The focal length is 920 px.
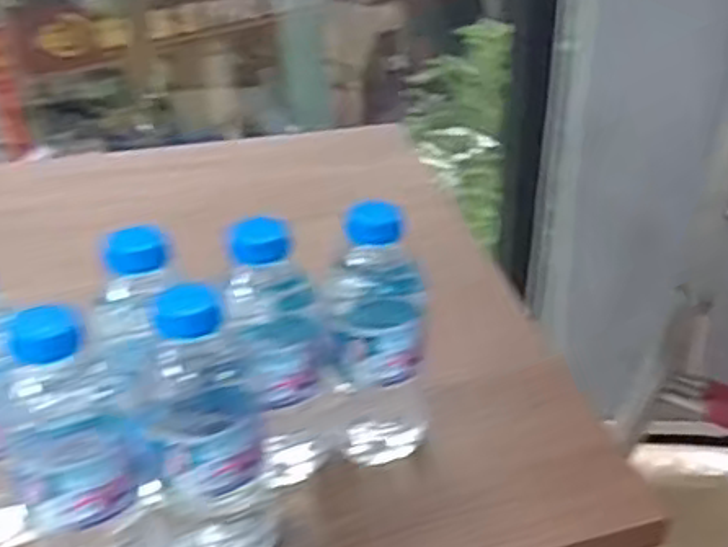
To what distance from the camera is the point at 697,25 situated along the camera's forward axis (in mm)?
1078

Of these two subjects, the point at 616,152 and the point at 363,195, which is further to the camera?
the point at 616,152

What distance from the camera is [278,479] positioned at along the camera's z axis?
57.4 centimetres

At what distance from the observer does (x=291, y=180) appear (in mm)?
828

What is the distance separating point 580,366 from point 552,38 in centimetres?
47.3

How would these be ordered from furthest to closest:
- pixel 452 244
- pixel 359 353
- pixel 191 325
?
pixel 452 244 > pixel 359 353 > pixel 191 325

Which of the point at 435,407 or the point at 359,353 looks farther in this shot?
the point at 435,407

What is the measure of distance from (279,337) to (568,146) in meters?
0.795

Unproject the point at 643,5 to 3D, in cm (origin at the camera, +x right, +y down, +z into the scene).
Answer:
(34.3, -32.9, 109.3)

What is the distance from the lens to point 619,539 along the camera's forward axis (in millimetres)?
536

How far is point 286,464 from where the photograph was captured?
585 mm

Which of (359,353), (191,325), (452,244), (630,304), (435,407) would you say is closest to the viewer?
(191,325)

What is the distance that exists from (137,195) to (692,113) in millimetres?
702

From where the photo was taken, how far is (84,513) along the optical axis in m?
0.460

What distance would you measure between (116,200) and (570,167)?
0.653 m

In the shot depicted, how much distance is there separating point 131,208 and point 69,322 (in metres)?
0.379

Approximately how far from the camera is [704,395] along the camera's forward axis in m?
1.255

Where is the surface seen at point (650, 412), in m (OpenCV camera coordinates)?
(0.415, 0.202, 1.293)

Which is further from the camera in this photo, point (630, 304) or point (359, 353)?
point (630, 304)

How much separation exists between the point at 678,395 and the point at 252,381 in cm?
91.4

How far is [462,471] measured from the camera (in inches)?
22.72

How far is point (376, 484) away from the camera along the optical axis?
0.575 metres

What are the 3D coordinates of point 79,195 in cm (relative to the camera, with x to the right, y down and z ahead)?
(-24.1, -6.7, 83.2)
